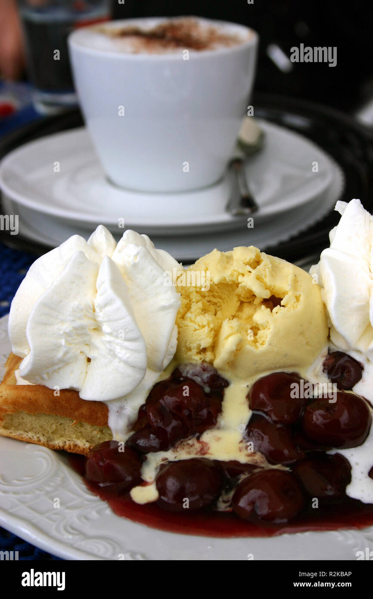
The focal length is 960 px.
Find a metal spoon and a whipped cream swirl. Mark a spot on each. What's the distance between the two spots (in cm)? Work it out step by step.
Metal spoon: pixel (237, 172), depth ~ 51.2 cm
Whipped cream swirl: pixel (97, 319), depth ~ 35.2 cm
Offset in the image plane ~ 9.7 cm
Depth offset = 51.2 - 35.2 = 16.0 cm
Total distance = sqrt(offset in the image plane**2 + depth offset**2) = sqrt(9.7**2 + 16.0**2) = 18.7 cm
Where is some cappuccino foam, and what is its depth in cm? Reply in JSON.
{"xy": [163, 36], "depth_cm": 49.2}
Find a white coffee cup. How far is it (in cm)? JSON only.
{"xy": [163, 107], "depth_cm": 47.0}
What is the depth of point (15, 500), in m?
0.331
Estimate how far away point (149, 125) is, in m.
0.477
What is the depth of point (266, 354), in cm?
35.9
